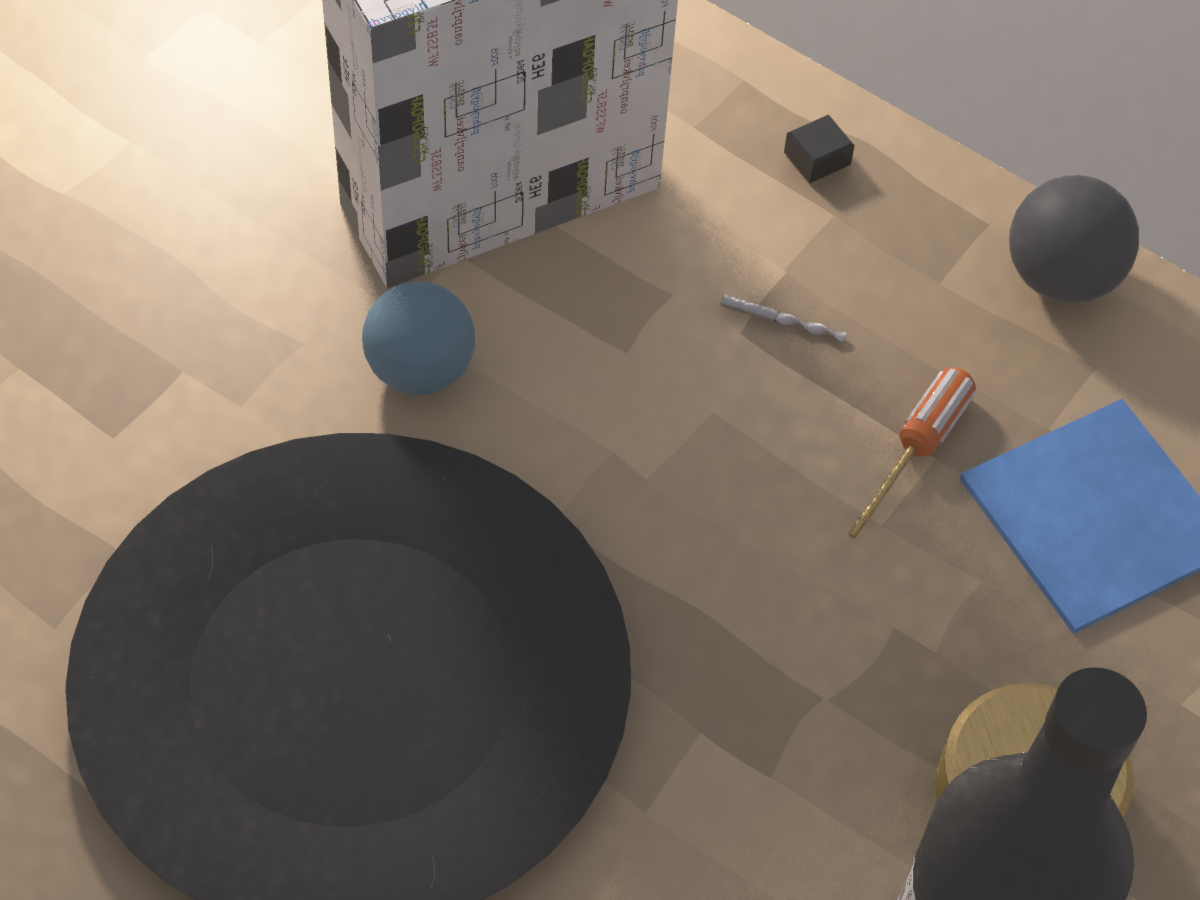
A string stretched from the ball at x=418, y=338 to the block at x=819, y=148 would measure 0.26 m.
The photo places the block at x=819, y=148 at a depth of 1.24 m.
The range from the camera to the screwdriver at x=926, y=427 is 1.14 m.
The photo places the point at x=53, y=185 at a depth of 1.23 m.
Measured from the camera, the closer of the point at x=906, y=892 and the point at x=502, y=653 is the point at x=906, y=892.
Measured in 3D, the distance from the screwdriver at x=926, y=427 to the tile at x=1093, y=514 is 0.09 m.
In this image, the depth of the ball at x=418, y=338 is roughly 1.12 m.
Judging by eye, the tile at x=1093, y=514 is 1.13 m from the camera.
